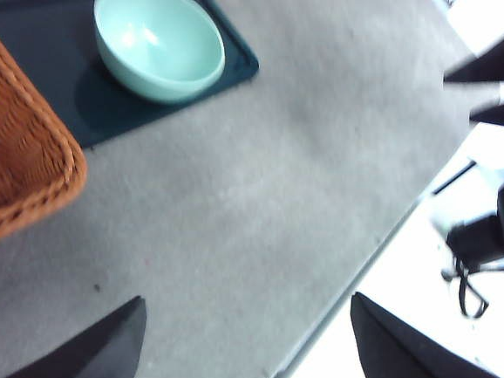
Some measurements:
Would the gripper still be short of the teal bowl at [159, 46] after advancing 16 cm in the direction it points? yes
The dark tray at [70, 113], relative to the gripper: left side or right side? left
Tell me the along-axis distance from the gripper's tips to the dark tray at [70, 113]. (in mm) about 250 mm
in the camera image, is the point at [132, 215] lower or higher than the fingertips higher
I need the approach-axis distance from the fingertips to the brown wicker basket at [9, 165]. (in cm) about 18.5 cm
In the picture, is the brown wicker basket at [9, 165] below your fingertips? no
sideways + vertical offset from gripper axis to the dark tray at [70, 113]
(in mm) 158 mm left, then 29 mm up
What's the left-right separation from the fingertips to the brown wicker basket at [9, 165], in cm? 18.1 cm left
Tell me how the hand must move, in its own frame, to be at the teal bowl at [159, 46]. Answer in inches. 3.8 in left, then 3.4 in up, then 13.9 in forward
